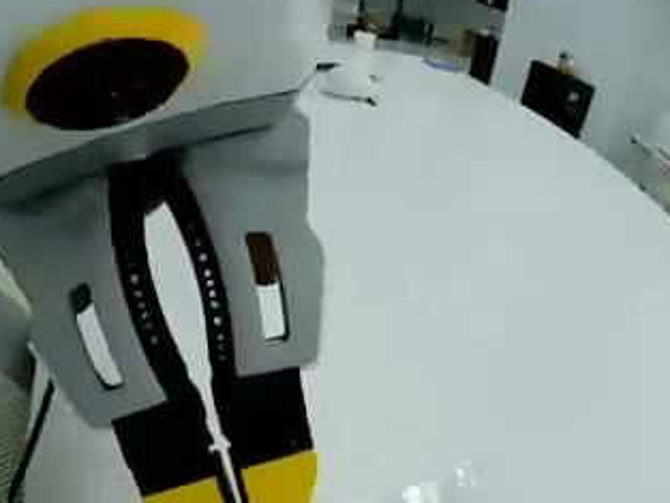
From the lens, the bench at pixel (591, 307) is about 0.43 metres away.
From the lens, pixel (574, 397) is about 0.32 metres away.
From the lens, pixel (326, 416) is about 0.26 metres away.
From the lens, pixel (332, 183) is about 0.52 metres away.
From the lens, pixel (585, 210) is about 0.67 metres away.
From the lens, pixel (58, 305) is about 0.10 metres away.
